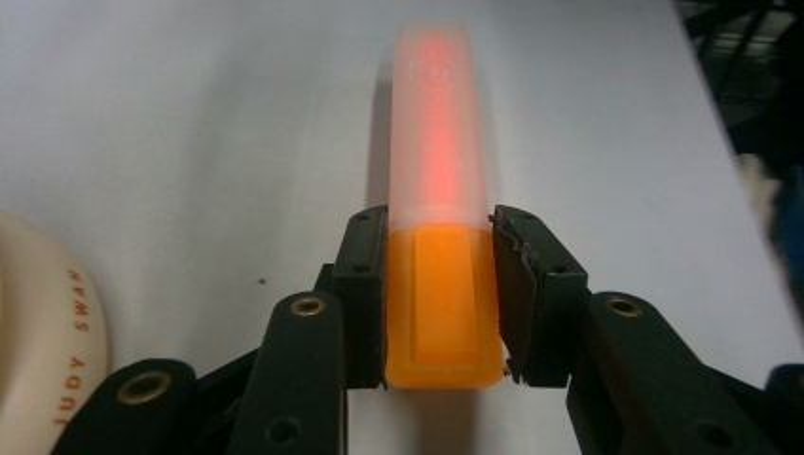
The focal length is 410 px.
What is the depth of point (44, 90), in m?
0.163
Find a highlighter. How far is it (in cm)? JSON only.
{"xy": [442, 311], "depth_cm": 7.6}
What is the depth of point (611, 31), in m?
0.184
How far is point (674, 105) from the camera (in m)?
0.163
